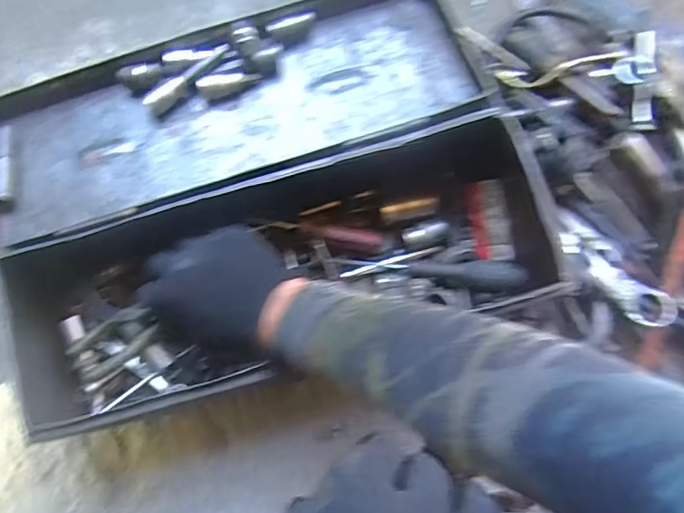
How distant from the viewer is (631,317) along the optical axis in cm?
50.9

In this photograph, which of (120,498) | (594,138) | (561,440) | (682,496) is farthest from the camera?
(594,138)

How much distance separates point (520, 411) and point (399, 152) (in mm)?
374

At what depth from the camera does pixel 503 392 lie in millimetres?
251

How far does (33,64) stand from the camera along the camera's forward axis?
572 millimetres

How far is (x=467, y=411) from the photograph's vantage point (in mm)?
261

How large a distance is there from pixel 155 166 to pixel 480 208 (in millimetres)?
304

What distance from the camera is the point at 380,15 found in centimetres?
51.5

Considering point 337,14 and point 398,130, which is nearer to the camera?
point 398,130

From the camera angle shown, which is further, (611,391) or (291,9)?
(291,9)

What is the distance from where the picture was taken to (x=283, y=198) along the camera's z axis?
556 millimetres

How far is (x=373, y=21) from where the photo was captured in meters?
0.514

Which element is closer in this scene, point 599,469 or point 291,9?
point 599,469

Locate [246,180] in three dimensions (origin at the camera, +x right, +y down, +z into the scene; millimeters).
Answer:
(-80, -61, 417)

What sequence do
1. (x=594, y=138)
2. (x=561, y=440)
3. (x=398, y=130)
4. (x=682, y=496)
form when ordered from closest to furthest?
(x=682, y=496) → (x=561, y=440) → (x=398, y=130) → (x=594, y=138)

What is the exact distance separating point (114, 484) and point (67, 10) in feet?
1.821

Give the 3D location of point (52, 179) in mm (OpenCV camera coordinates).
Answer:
(-269, -72, 445)

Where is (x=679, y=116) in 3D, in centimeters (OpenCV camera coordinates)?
(30.1, -12.6, 54.2)

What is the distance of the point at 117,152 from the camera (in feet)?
1.490

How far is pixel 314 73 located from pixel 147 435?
0.399 m

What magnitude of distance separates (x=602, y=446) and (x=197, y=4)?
60.4 centimetres

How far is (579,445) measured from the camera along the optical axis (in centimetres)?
22.0

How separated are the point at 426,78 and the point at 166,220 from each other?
269 mm
